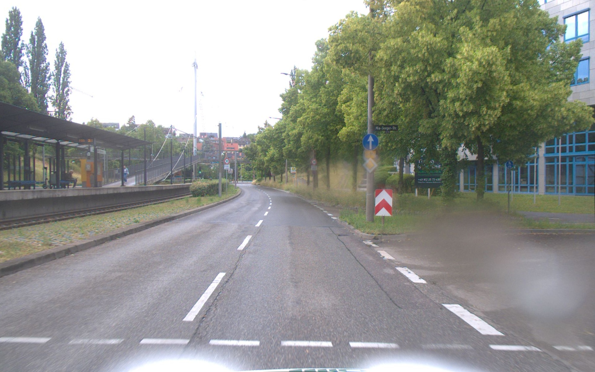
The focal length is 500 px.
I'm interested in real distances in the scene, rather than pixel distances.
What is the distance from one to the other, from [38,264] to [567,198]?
37419 mm

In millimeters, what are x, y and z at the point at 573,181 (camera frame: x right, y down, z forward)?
(22083, -99, 40704)

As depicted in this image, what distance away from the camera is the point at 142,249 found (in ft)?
37.8

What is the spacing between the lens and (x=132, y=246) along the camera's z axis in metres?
12.0

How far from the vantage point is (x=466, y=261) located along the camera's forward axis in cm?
1073

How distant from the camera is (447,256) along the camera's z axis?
11.5 meters

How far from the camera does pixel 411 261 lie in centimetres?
1080

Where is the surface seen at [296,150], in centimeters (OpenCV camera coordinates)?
(-52, -282, 4530)

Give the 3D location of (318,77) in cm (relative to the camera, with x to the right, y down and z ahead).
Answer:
(123, -774, 3835)

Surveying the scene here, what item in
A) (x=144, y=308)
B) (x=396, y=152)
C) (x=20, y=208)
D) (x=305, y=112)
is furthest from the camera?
(x=305, y=112)

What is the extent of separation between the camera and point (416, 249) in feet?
41.1

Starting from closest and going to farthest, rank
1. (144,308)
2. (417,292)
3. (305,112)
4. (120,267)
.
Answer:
1. (144,308)
2. (417,292)
3. (120,267)
4. (305,112)

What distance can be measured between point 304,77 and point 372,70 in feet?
88.5

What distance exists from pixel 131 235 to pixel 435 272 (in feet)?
27.6

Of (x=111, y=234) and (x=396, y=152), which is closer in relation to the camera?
(x=111, y=234)

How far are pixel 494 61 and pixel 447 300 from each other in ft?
27.0

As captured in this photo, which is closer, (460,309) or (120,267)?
(460,309)

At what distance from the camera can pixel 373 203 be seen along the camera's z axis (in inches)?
584

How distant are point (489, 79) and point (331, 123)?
77.5 feet

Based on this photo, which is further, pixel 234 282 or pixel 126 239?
pixel 126 239

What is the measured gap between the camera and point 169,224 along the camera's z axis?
59.0 ft

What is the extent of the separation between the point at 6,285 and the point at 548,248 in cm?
1234

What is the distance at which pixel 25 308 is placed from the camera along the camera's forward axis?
610cm
